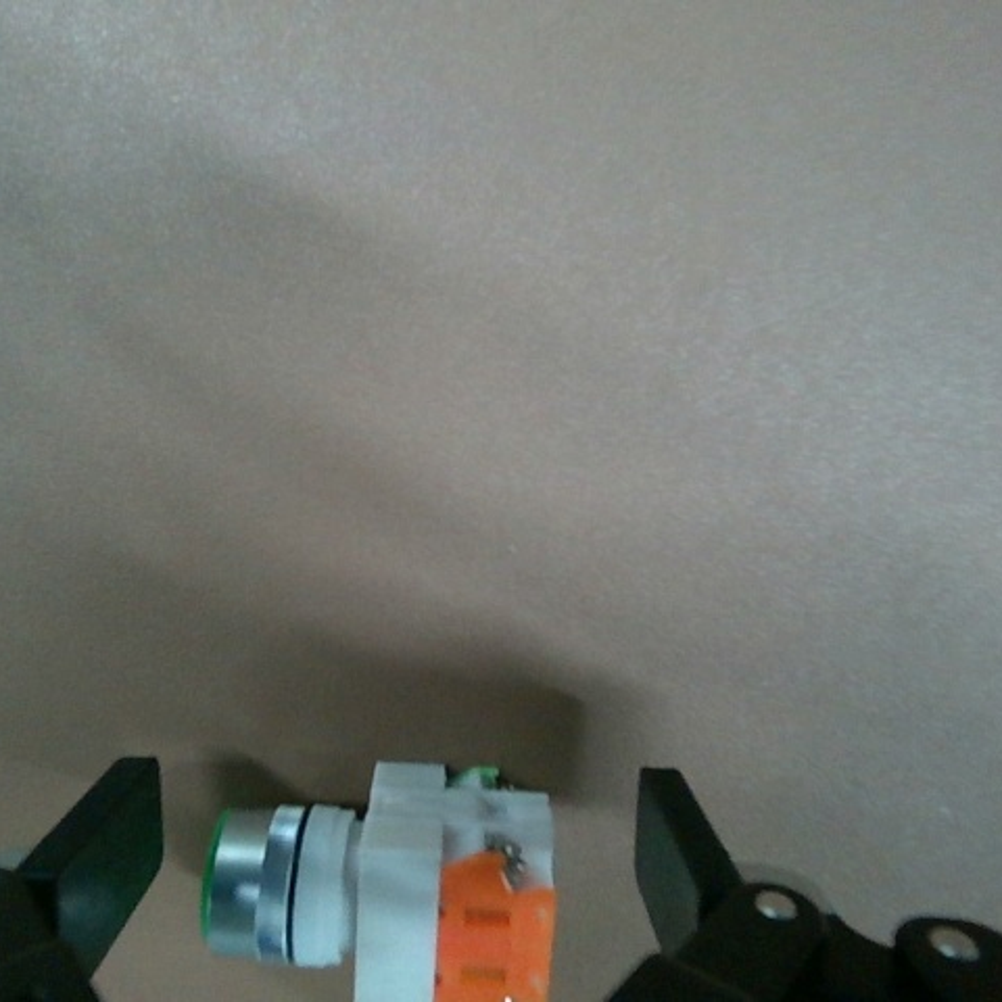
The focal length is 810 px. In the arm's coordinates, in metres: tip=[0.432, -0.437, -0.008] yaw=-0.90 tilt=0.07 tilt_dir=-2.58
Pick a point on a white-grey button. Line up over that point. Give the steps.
White-grey button: pixel (403, 890)
Spot straight below the gripper: (400, 815)
Offset right in the image ≈ 0.003 m
Offset up in the image ≈ 0.005 m, after correcting for the viewing angle (in raw pixels, the point is below the landing spot)
Image right, in the arm's axes = (cos(yaw), sin(yaw)) = (cos(-0.90), sin(-0.90)) = (0.622, -0.783)
Image up, in the arm's axes = (-sin(yaw), cos(yaw)) = (0.783, 0.622)
Move = offset right × image right + offset up × image up = 0.003 × (0.622, -0.783) + 0.005 × (0.783, 0.622) = (0.006, 0.001) m
Goal = tip + move = (0.432, -0.437) + (0.006, 0.001) = (0.438, -0.436) m
Length of the move = √(0.006² + 0.001²) = 0.006 m
Already lined up (within 0.02 m)? 0.006 < 0.02, so yes
